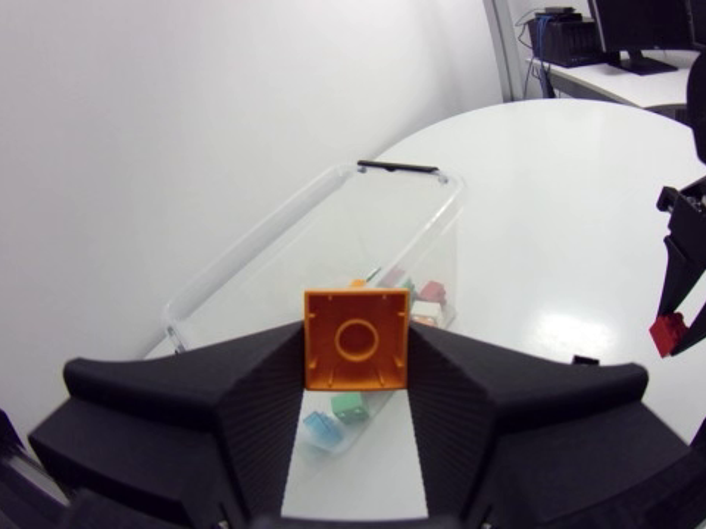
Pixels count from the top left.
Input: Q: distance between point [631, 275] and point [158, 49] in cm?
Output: 78.9
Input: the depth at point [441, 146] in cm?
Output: 74.5
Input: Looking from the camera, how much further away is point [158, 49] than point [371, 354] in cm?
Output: 29.9
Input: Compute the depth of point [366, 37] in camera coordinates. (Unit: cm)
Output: 69.0
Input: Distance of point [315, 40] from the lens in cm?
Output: 60.2
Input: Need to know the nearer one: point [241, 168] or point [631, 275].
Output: point [631, 275]
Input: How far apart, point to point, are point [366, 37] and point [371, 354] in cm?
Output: 83.5
